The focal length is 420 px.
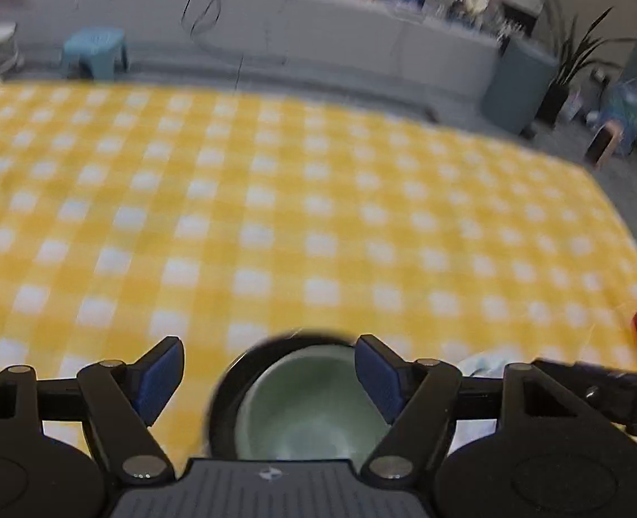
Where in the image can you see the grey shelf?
(268, 8)

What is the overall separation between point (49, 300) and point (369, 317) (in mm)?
283

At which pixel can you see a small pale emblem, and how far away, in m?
[270,474], 0.059 m

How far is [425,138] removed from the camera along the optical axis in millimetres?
612

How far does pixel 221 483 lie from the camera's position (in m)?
0.056

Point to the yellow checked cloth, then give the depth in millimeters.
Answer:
(211, 217), 412 millimeters

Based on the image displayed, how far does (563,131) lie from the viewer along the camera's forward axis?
75.44 inches

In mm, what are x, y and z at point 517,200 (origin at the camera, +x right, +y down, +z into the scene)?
(294, -83, 565)

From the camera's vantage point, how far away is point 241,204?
43.3cm

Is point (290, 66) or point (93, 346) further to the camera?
point (290, 66)

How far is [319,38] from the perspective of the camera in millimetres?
1574

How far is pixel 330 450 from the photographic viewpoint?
23.9cm

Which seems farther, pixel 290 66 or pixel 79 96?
pixel 290 66

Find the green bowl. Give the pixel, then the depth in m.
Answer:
[301, 409], 0.241 m

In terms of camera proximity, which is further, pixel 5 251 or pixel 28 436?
pixel 5 251

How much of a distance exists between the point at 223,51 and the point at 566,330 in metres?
1.637

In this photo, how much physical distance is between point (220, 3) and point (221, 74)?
0.318 meters

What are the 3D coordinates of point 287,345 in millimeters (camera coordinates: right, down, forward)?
(-17, 48, 230)

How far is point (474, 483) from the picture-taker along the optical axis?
0.056 meters

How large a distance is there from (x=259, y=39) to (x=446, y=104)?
840 millimetres

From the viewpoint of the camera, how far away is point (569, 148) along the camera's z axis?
69.92 inches
